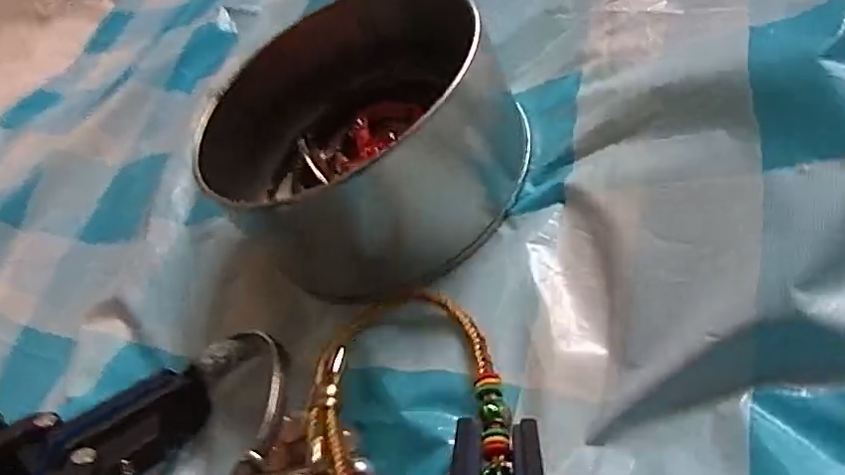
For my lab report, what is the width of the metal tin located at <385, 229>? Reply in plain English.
Approximately 8 centimetres.
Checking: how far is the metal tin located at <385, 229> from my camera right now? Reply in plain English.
16 centimetres.
